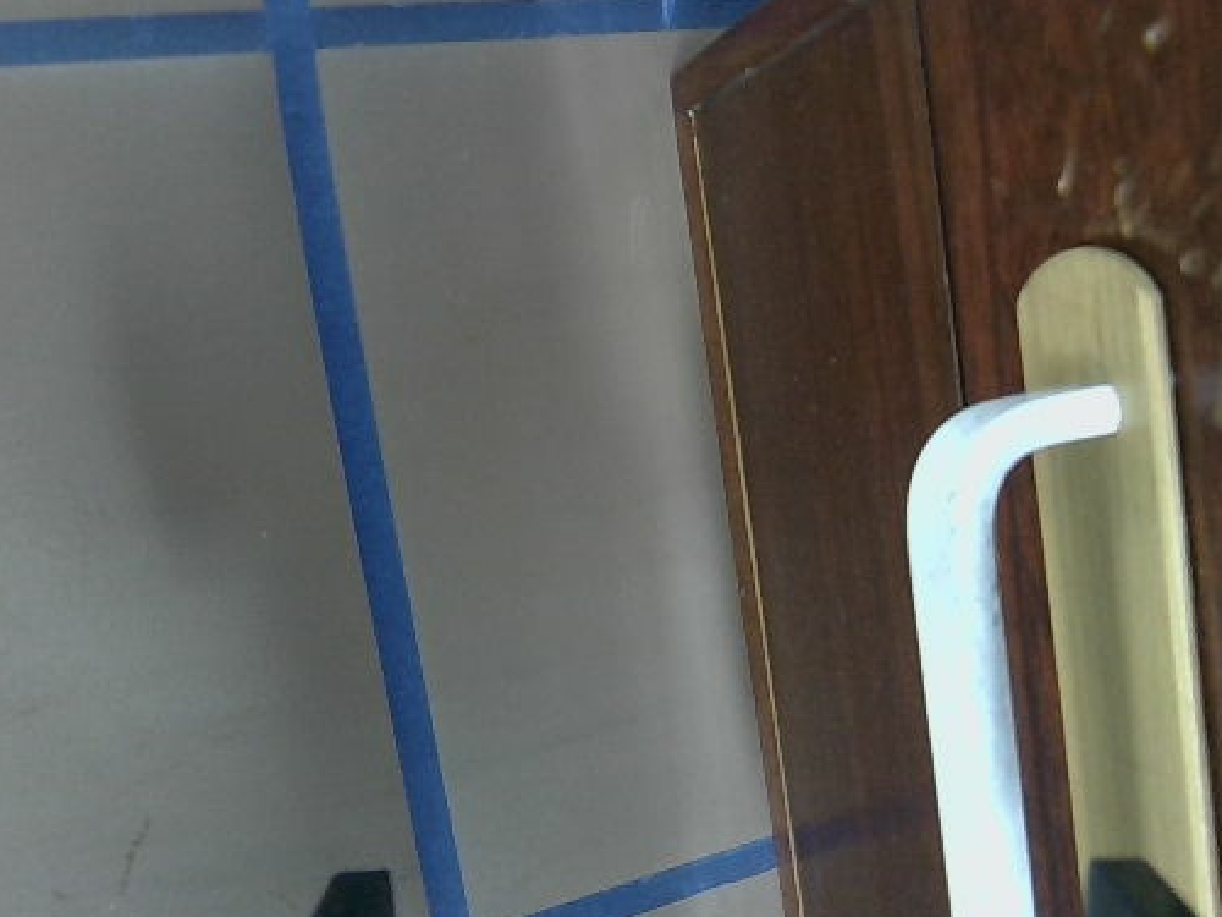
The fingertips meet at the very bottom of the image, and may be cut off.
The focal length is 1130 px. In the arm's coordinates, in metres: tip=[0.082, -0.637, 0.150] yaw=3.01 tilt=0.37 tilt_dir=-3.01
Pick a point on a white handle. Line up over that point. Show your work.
White handle: pixel (966, 460)
Spot straight below the gripper: (498, 695)
Error right in the picture ≈ 0.034 m
Error up in the picture ≈ 0.060 m
Picture right, in the arm's axes = (cos(yaw), sin(yaw)) = (cos(3.01), sin(3.01)) = (-0.991, 0.131)
Picture up, in the arm's axes = (-sin(yaw), cos(yaw)) = (-0.131, -0.991)
Move = error right × picture right + error up × picture up = 0.034 × (-0.991, 0.131) + 0.060 × (-0.131, -0.991) = (-0.042, -0.055) m
New position = tip + move = (0.082, -0.637) + (-0.042, -0.055) = (0.040, -0.692) m
Distance to move = √((-0.042)² + (-0.055)²) = 0.069 m
Lined up before the move (within 0.02 m)? 0.069 ≥ 0.02, so no
